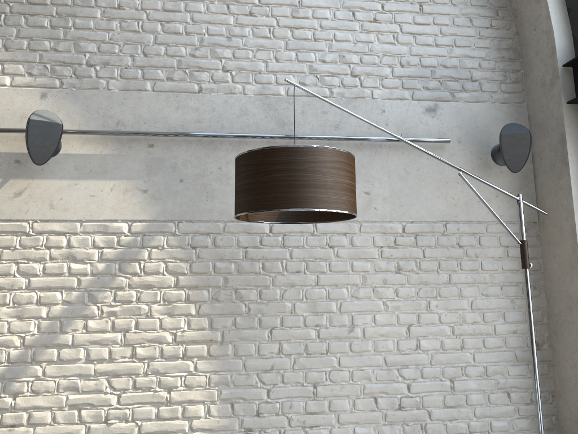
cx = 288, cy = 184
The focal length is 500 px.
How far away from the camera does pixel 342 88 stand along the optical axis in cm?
320

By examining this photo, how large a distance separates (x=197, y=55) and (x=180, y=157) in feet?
2.16

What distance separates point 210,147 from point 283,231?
0.68 metres

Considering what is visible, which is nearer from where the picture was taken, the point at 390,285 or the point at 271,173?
the point at 271,173

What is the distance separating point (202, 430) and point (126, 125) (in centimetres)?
179

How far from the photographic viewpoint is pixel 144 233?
2.89 m

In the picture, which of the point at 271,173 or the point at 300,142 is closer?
the point at 271,173

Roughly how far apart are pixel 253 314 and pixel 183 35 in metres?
1.76

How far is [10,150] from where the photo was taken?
9.43ft

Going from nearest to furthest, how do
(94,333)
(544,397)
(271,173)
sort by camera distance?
1. (271,173)
2. (94,333)
3. (544,397)

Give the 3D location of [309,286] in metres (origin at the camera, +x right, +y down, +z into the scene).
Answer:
(0.12, 0.60, 2.96)

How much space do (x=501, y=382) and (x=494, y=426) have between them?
0.25m

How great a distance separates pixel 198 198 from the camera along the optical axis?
296 centimetres

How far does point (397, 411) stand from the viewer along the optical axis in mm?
2886

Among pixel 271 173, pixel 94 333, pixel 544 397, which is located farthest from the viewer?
pixel 544 397

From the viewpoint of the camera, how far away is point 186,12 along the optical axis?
3.16 m

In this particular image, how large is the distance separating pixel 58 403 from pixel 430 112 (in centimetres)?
276

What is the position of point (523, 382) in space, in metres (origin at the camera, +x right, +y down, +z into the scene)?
(1.41, 1.19, 3.00)

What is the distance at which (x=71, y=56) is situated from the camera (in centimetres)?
301

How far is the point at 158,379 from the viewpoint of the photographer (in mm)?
2762

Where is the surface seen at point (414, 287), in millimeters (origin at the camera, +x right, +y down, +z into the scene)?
(761, 626, 3028)

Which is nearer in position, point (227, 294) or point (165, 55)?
point (227, 294)

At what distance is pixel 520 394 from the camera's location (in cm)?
299
